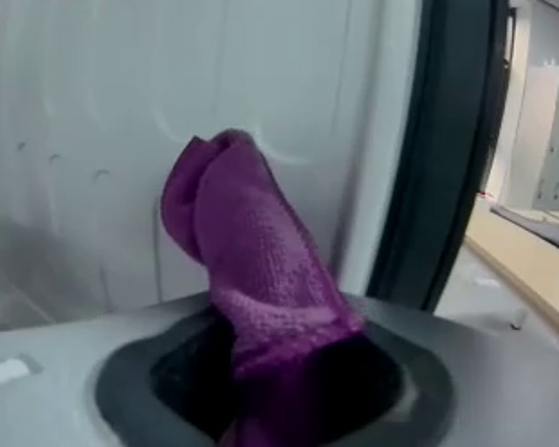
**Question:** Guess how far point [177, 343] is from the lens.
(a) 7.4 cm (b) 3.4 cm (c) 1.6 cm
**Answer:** (a)

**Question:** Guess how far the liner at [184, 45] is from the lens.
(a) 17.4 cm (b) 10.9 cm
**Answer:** (b)

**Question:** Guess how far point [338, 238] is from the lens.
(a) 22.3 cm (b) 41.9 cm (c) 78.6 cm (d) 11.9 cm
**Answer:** (d)

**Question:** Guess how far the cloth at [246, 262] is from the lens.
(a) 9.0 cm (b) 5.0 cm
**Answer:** (a)

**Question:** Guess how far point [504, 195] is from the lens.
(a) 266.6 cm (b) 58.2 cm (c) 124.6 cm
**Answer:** (a)

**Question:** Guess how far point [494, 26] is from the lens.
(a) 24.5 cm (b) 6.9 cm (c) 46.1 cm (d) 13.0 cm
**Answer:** (b)

